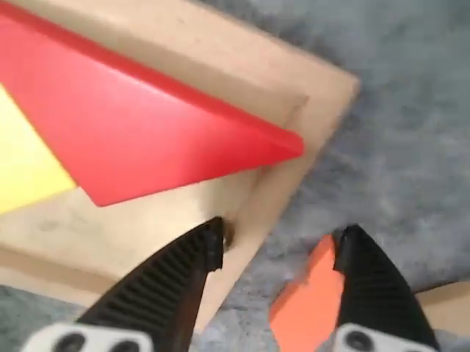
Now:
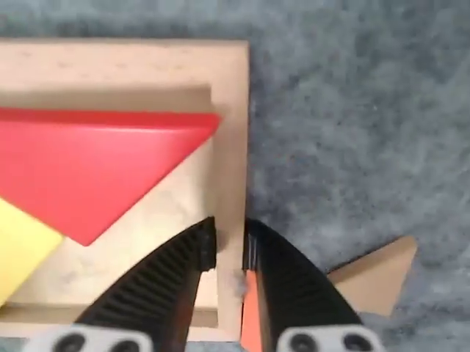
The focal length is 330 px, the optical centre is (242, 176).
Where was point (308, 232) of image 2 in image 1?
[418, 247]
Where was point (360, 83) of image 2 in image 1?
out of view
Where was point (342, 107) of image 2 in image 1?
out of view
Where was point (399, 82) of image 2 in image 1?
out of view
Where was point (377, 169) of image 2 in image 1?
out of view
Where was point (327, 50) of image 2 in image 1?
out of view
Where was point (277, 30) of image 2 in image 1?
out of view
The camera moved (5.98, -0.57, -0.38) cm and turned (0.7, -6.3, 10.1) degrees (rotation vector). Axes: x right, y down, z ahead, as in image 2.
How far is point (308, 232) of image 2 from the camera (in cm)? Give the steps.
Match in image 1: (418, 247)
Lens distortion: small
Without the rotation = (418, 247) rotated by (-0.7, 6.3, -10.1) degrees = (479, 219)
Disparity in x = 479 − 308 = 171 px
Pixels from centre = 479 − 242 = 237 px
Depth = (focal length × move right − pixels from centre × move ahead) ÷ disparity = (330 × 5.98 − 237 × (-0.38)) ÷ 171 = (1973.4 − (-90.06)) ÷ 171 = 2063.46 ÷ 171 = 12.1 cm
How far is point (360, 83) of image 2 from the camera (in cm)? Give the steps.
Match in image 1: out of view, so can't triangulate
Depth by eye ≈ 9.2 cm
